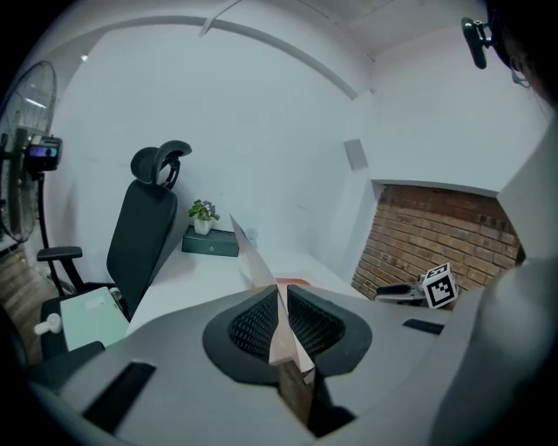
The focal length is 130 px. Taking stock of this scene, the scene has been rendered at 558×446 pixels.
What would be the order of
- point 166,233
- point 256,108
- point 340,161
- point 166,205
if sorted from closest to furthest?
point 166,233 → point 166,205 → point 256,108 → point 340,161

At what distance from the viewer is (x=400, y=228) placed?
27.09 inches

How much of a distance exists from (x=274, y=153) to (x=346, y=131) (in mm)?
626

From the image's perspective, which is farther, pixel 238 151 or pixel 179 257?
pixel 238 151

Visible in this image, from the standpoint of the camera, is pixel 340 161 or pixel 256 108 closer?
pixel 256 108

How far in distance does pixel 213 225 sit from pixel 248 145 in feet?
1.461

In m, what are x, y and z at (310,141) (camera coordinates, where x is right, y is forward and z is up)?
(0.195, 0.736, 0.499)

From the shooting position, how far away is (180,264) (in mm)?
381

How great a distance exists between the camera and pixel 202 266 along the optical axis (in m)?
0.424

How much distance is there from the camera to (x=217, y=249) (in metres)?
0.523

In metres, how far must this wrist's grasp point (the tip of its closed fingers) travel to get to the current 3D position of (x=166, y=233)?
0.292

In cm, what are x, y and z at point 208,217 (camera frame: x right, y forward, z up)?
(-29.8, 51.5, 1.6)

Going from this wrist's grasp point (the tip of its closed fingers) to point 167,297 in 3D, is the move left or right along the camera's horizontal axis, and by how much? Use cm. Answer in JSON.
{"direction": "left", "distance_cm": 28.5}

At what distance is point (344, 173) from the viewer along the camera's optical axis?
0.896m

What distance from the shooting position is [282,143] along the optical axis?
0.675 m

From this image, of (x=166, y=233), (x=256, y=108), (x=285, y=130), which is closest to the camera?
(x=166, y=233)

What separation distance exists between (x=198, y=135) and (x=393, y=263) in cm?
134.0

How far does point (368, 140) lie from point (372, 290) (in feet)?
3.503

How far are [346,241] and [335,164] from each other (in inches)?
21.80

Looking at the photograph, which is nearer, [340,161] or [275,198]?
[275,198]

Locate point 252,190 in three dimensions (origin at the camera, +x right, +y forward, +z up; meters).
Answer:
(-0.143, 0.675, 0.163)

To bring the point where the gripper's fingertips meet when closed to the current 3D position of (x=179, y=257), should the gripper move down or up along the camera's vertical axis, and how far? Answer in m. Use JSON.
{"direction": "down", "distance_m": 0.083}

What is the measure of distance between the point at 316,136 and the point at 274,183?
428 millimetres

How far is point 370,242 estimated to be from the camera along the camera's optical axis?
87.5 cm

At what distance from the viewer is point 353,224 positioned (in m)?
0.836

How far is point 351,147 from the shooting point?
79.8cm

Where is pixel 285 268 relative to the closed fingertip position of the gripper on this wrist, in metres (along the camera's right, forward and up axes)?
(0.021, 0.499, -0.176)
